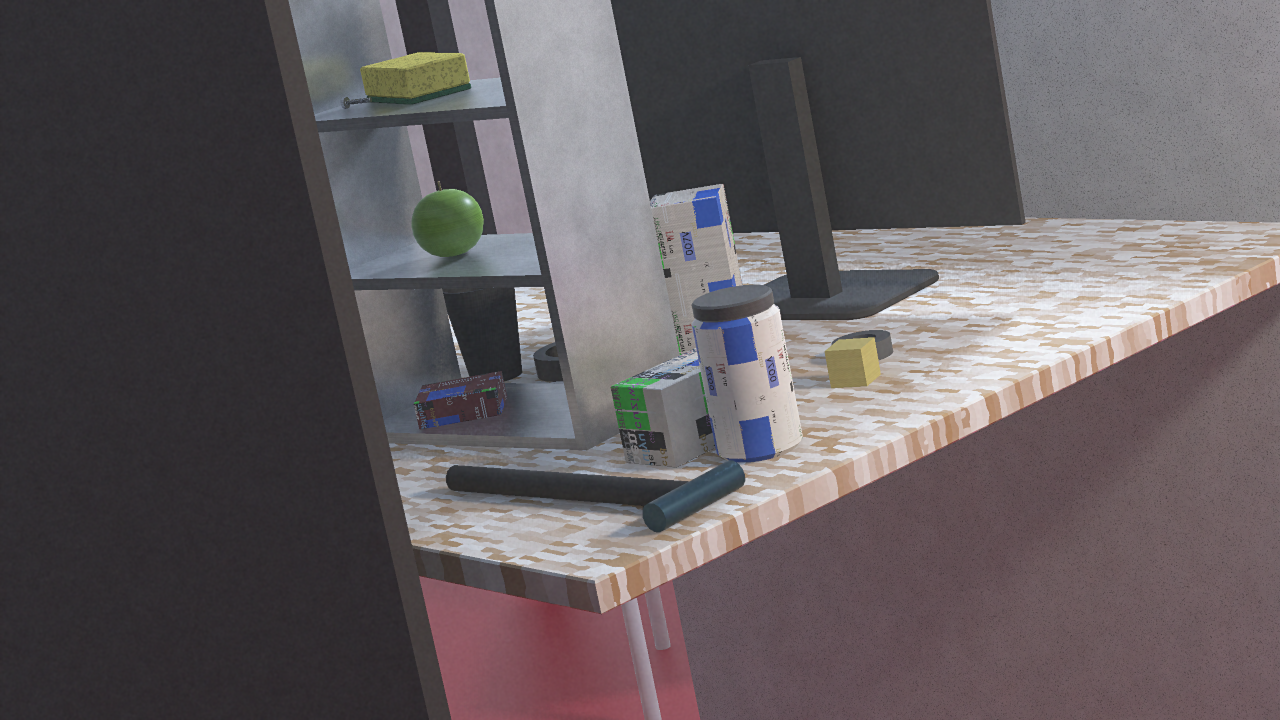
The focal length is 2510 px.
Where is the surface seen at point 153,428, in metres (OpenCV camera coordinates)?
(-0.413, 0.058, 2.127)

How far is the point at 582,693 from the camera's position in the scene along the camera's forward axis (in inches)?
174.69

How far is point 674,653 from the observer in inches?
178.75

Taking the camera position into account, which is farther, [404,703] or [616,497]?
[616,497]

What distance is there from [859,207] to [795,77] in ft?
0.527

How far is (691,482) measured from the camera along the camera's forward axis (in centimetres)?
217.6

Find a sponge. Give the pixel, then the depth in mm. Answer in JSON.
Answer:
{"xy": [416, 78], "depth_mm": 2503}

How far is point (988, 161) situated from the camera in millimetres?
2656

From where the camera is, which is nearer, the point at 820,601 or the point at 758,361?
the point at 758,361

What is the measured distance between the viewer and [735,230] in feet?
9.524

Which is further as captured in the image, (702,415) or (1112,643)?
(1112,643)

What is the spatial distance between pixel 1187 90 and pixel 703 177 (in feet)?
1.830

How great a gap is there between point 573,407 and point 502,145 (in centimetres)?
402.9

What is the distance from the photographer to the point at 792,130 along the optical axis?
2773mm

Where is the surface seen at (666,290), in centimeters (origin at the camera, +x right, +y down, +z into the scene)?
(2.7, -7.0, 253.1)

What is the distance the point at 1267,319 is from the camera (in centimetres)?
284.2

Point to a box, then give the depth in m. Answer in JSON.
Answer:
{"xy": [460, 400], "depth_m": 2.581}

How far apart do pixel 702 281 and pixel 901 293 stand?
330 millimetres

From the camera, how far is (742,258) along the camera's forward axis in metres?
3.153
